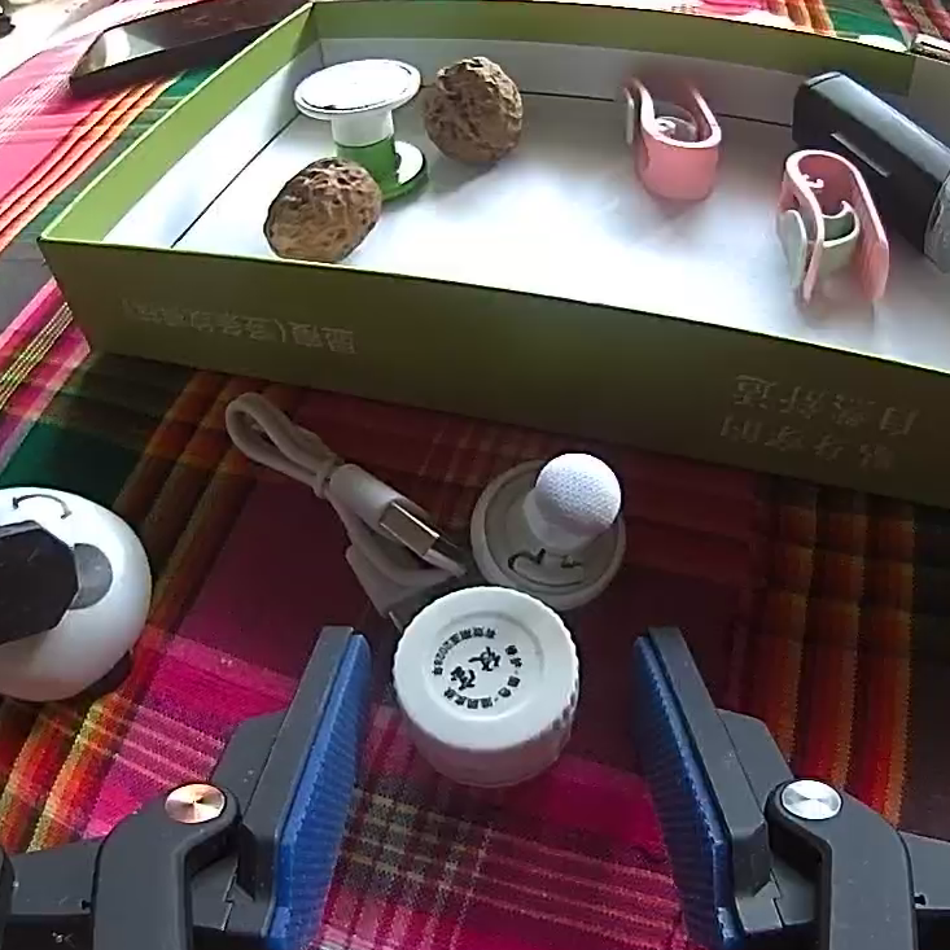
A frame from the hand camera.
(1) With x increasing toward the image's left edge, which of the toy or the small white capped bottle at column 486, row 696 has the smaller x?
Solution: the small white capped bottle
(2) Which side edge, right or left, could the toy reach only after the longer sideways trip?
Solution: right
